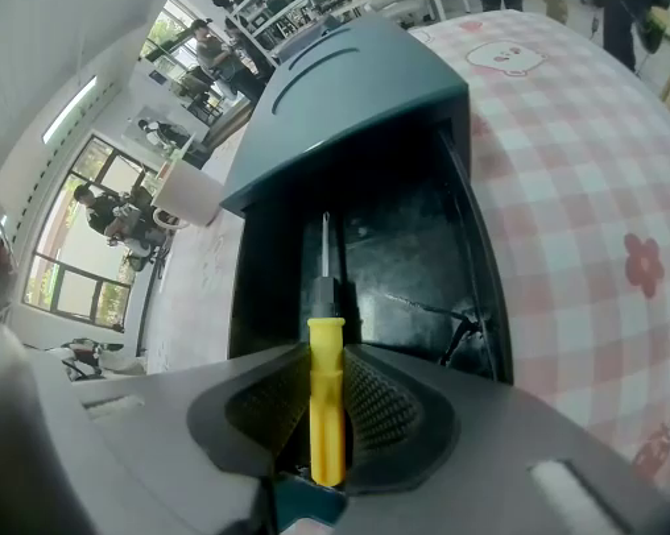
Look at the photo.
<question>Could you estimate how far the screwdriver at (325, 398) is from the camera?</question>
<answer>10 cm.</answer>
<question>Judge whether pixel (355, 104) lies more than 17 cm away from the camera.</question>
<answer>No.</answer>
<question>Seen from the camera, which is farther off, pixel (464, 137) or pixel (314, 390)?</question>
<answer>Pixel (314, 390).</answer>
<question>If you measured straight from the screwdriver at (325, 398) to pixel (391, 277) with a ruler, what would you get?</question>
<answer>8 cm.</answer>
<question>Please tell me the depth of pixel (391, 277) as seen from the camera.</question>
<answer>11 cm.</answer>
